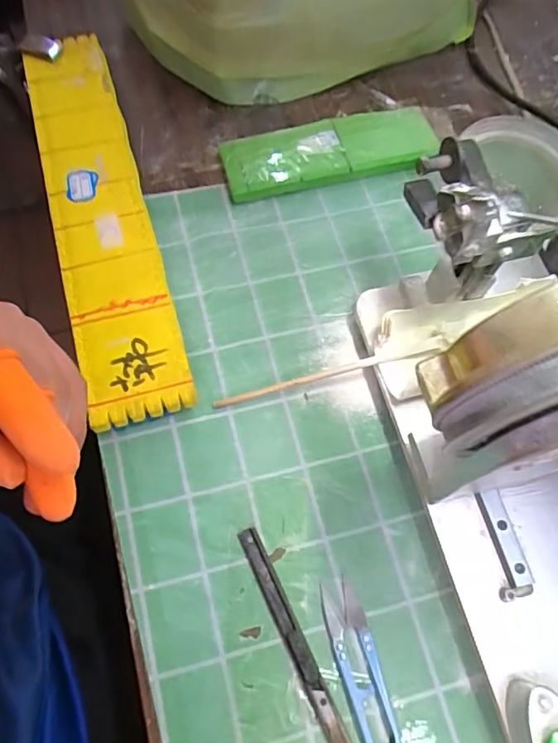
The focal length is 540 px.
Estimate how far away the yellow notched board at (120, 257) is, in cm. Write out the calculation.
Opposite edges: (65, 39), (156, 418)
Actual size ~ 29.6 cm
Size in the image = sqrt((156 - 65)**2 + (418 - 39)**2) = 390 px
Depth = focal length * actual size / size in the image = 540 * 29.6 / 390 = 41.0 cm
